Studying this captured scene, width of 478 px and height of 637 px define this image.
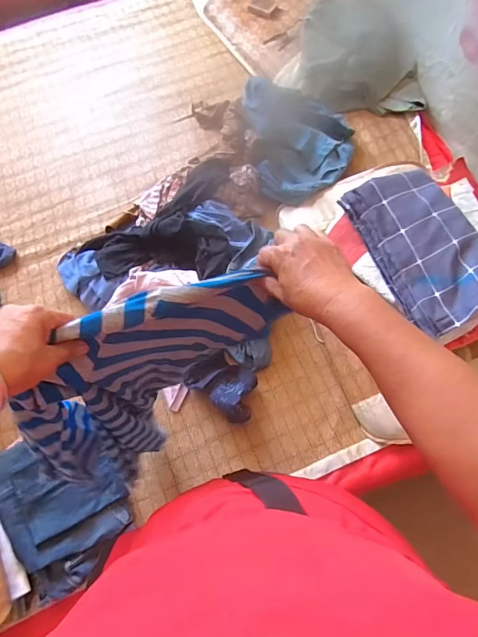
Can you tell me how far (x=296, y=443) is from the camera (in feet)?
3.00

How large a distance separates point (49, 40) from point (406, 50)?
3.772 ft

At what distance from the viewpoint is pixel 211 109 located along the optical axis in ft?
3.98

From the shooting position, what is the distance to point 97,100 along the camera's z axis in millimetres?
1271

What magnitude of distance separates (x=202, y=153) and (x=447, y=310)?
2.610 ft

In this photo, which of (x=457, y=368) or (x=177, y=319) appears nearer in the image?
(x=457, y=368)

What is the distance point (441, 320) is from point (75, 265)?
0.86m

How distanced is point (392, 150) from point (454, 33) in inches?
11.47

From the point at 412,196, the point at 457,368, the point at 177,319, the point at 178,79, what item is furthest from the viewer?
the point at 178,79

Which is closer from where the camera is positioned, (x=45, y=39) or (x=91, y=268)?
(x=91, y=268)

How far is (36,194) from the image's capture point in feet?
3.80

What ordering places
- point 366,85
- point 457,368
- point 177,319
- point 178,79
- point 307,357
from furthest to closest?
1. point 178,79
2. point 366,85
3. point 307,357
4. point 177,319
5. point 457,368

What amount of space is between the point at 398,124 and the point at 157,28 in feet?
2.85

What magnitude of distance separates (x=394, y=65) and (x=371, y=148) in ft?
0.70

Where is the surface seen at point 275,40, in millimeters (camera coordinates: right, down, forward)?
(113, -849, 1253)

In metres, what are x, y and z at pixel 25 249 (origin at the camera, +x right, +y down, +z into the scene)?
(-0.568, -0.185, 1.089)

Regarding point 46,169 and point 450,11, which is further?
point 46,169

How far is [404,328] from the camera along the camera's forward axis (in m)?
0.36

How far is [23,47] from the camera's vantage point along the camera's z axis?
136.9 centimetres

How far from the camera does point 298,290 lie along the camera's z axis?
0.41 m

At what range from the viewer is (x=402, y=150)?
3.682ft

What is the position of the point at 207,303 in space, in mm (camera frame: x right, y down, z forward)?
(-36, -18, 479)

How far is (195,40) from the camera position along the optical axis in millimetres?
1332
